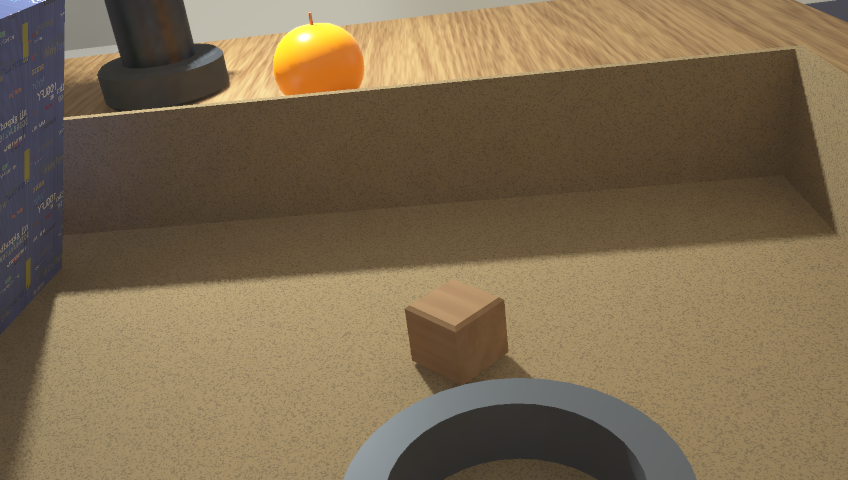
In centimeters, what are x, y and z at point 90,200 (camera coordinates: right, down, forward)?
(-20.0, -2.4, 48.0)

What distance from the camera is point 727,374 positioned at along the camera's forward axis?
303 mm

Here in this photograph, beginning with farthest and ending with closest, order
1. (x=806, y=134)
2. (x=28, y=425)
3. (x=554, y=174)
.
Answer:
(x=554, y=174) > (x=806, y=134) > (x=28, y=425)

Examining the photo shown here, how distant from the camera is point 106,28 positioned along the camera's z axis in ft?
9.057

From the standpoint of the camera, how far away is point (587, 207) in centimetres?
44.4

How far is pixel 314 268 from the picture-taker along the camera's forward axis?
41.6 cm

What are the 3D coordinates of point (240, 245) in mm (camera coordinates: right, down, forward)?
(-103, 3, 451)

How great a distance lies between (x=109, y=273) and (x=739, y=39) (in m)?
0.574

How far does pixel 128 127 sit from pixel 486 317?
260 mm

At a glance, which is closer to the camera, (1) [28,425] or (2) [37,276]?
(1) [28,425]

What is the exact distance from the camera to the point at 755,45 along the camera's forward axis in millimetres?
700

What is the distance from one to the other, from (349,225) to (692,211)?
0.618 feet

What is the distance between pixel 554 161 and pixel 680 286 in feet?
0.400

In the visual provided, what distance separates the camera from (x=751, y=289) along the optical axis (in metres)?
0.353

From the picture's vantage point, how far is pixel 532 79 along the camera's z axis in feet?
1.424

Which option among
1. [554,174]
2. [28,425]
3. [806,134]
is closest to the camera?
[28,425]

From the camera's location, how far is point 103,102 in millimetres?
777

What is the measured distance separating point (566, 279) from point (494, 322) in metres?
0.074

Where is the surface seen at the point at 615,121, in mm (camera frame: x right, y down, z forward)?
(106, -66, 443)

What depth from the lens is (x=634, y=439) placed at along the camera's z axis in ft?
0.798

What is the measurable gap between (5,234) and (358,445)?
0.206 meters

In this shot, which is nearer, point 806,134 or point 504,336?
point 504,336

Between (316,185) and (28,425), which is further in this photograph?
(316,185)
